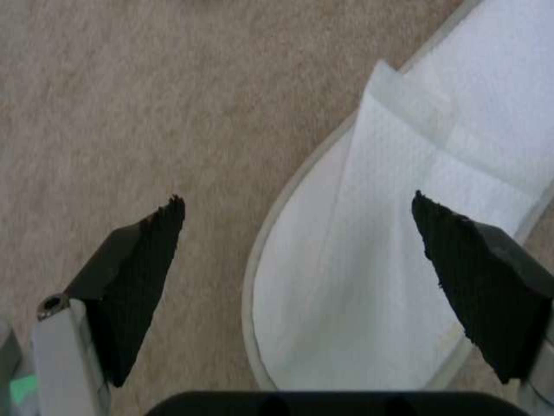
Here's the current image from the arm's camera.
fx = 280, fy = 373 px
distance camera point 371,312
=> 133mm
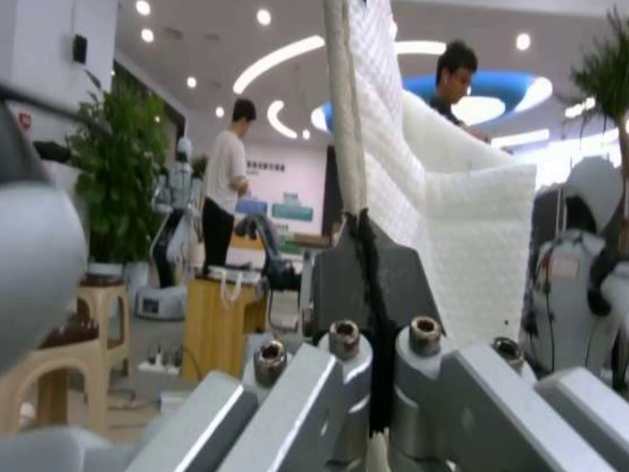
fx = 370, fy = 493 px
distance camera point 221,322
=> 2175mm
